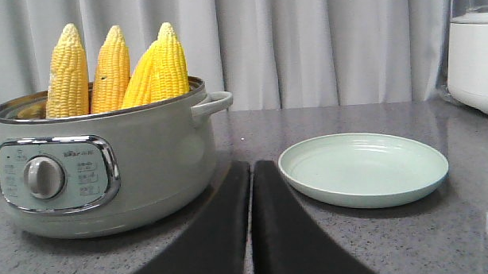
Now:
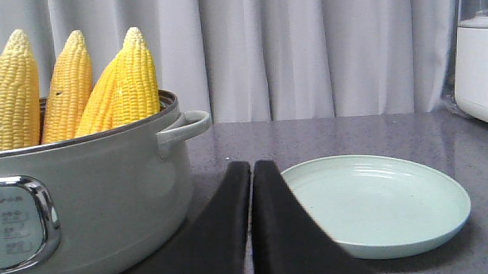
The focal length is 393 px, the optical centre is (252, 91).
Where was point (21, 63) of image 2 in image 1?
[74, 52]
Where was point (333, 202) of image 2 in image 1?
[334, 170]
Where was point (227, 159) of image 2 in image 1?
[242, 139]
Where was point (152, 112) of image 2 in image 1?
[183, 92]
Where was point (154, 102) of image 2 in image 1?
[185, 85]
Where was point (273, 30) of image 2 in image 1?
[282, 26]
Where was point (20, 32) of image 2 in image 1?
[71, 26]
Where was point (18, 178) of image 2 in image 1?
[87, 137]
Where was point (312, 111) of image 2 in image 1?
[318, 100]
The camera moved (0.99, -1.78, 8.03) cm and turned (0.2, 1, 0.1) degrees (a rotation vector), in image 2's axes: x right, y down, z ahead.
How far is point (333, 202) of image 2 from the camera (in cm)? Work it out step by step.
Match in image 1: (334, 170)
Lens distortion: small
Without the rotation = (334, 170) rotated by (-0.2, -1, -0.1) degrees = (327, 171)
Disparity in y = 171 − 202 = -31 px
Pixels from centre = 171 − 91 = 80 px
Depth = (focal length × move down − pixels from centre × move ahead) / disparity = (393 × (-1.78) − 80 × 8.03) / (-31) = (-699.54 − 642.4) / (-31) = -1341.94 / (-31) = 43.3 cm
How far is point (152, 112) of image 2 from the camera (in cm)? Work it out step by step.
Match in image 1: (183, 92)
Lens distortion: small
Without the rotation = (183, 92) rotated by (-0.2, -1, -0.1) degrees = (176, 94)
Disparity in x = 176 − 152 = 24 px
Pixels from centre = 176 − 252 = -76 px
Depth = (focal length × move right − pixels from centre × move ahead) / disparity = (393 × 0.99 − (-76) × 8.03) / 24 = (389.07 − (-610.28)) / 24 = 999.35 / 24 = 41.6 cm
